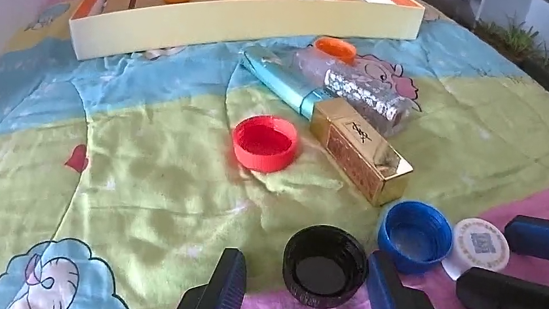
Would the part of the shallow orange-rimmed cardboard tray at pixel (379, 11) survive a crop that discards the right half of the image?
Answer: no
If you convert top-origin pixel y to y-up coordinates using y' = height - y, which has the larger y', the red cap at pixel (263, 139) or the orange cap at pixel (336, 44)?
Answer: the orange cap
If the camera were level and pointing due north, would the shallow orange-rimmed cardboard tray at pixel (379, 11) be toward the east or west?
Answer: east
